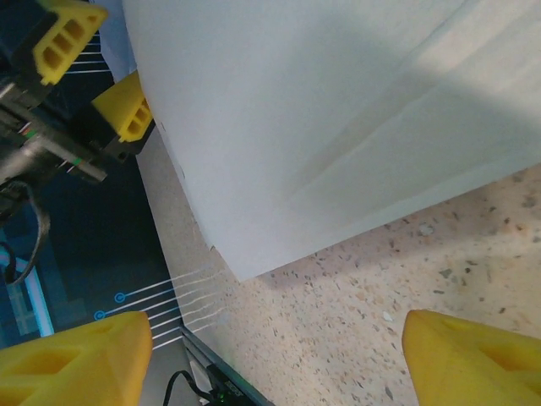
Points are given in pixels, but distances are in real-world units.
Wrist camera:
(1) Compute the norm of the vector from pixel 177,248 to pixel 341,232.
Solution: Approximately 35.4 centimeters.
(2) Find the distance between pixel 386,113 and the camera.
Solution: Approximately 9.9 centimeters.
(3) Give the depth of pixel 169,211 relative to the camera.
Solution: Approximately 43.8 centimeters.
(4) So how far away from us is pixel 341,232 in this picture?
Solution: Approximately 13.3 centimeters.
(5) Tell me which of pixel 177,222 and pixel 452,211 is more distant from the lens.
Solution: Pixel 177,222.
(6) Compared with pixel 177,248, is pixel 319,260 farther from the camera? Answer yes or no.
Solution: No.
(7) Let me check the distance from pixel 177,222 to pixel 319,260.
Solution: Approximately 29.5 centimeters.
